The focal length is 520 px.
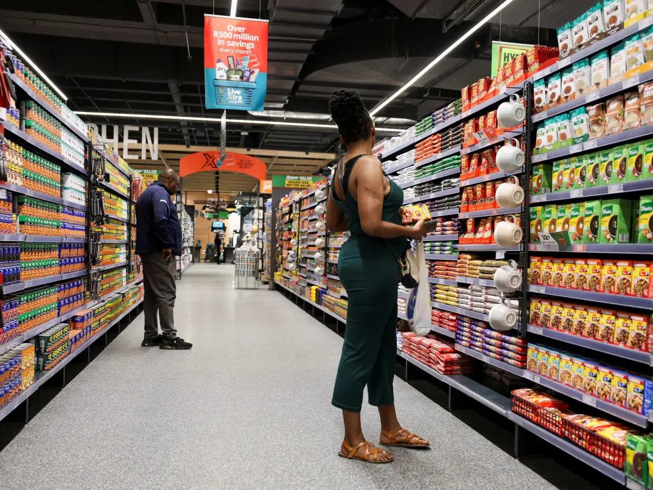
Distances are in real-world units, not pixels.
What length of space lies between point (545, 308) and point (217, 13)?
26.3 ft

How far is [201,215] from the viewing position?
36578mm

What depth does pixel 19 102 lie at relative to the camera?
3.26 m

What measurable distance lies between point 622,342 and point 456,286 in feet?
5.34

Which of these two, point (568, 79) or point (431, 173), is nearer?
point (568, 79)

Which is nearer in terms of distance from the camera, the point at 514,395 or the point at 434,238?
the point at 514,395

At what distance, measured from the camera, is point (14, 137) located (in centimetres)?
322

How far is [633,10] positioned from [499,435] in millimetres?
2348

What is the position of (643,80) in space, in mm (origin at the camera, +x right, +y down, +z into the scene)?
(1313, -681, 2142)

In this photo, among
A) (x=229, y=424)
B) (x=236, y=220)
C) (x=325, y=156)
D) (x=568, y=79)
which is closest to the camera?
(x=568, y=79)

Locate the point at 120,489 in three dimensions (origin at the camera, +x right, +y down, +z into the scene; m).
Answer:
(-0.91, 1.08, 2.28)

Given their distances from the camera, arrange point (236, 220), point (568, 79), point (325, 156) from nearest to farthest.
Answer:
1. point (568, 79)
2. point (325, 156)
3. point (236, 220)

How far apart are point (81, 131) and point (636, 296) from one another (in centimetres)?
451

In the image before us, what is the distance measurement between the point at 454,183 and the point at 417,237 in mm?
1421

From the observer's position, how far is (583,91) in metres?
2.54

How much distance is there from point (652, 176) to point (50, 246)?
12.7 feet

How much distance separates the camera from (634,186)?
2185 millimetres

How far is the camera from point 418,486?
7.79 ft

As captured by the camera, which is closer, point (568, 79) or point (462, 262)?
point (568, 79)

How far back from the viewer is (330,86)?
11547 millimetres

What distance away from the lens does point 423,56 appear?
8.95 meters

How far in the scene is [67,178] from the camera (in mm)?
4235

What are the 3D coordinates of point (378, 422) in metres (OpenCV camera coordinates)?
(0.33, 1.13, 3.29)
